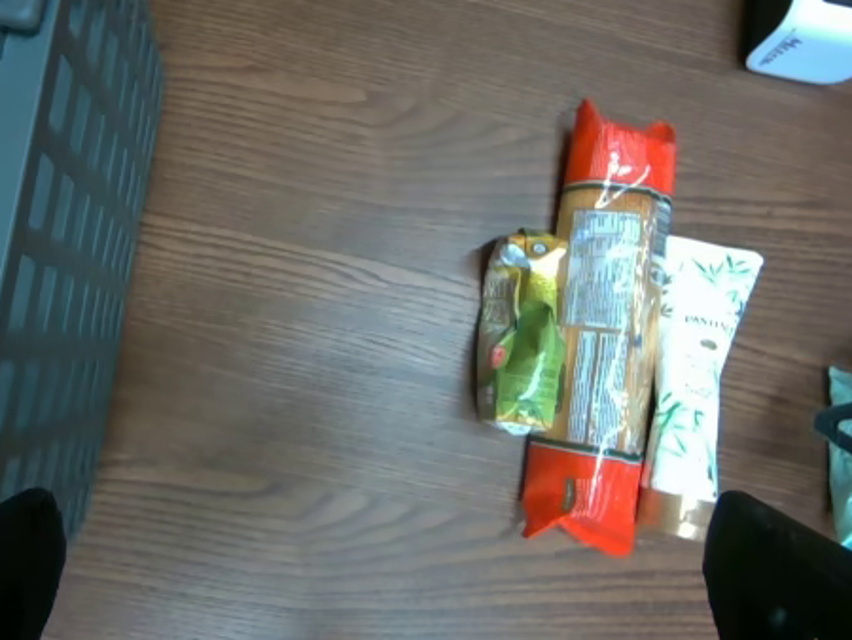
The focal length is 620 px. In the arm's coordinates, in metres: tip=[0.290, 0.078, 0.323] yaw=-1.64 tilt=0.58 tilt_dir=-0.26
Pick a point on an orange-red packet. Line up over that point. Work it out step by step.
Orange-red packet: pixel (614, 211)
Where the gripper would land: (313, 407)
Offset right in the picture ≈ 0.200 m
Offset up in the picture ≈ 0.136 m
Picture right, in the arm's axes = (cos(yaw), sin(yaw)) = (cos(-1.64), sin(-1.64)) = (-0.069, -0.998)
Picture up, in the arm's axes = (-sin(yaw), cos(yaw)) = (0.998, -0.069)
Move = offset right · picture right + offset up · picture up = 0.200 · (-0.069, -0.998) + 0.136 · (0.998, -0.069) = (0.122, -0.209) m
Target = tip + move = (0.290, 0.078) + (0.122, -0.209) = (0.412, -0.131) m
Length of the move = √(0.122² + (-0.209)²) = 0.242 m
Lined up already (within 0.02 m)? 0.242 ≥ 0.02, so no
